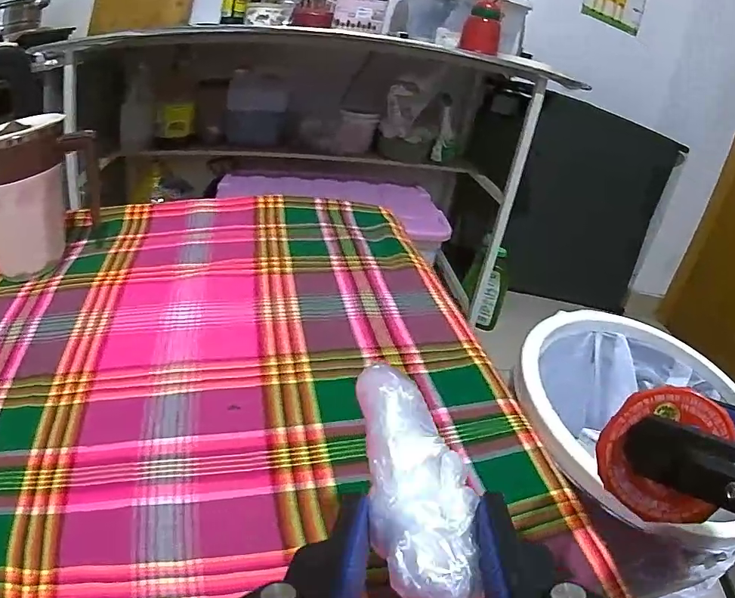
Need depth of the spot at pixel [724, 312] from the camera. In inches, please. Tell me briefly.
From where the picture was taken, the spot at pixel [724, 312] is about 47.5 in away.

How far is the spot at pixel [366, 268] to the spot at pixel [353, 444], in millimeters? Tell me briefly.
The spot at pixel [366, 268] and the spot at pixel [353, 444] are 196 mm apart.

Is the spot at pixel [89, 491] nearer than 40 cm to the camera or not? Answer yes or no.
Yes.

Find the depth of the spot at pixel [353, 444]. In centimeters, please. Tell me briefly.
Measured from the camera, the spot at pixel [353, 444] is 23.7 cm away.

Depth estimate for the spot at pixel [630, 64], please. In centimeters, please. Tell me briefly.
Relative to the camera, the spot at pixel [630, 64] sits at a depth of 125.2 cm.

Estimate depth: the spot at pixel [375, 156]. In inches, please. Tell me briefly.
The z-distance from the camera to the spot at pixel [375, 156] is 47.6 in.

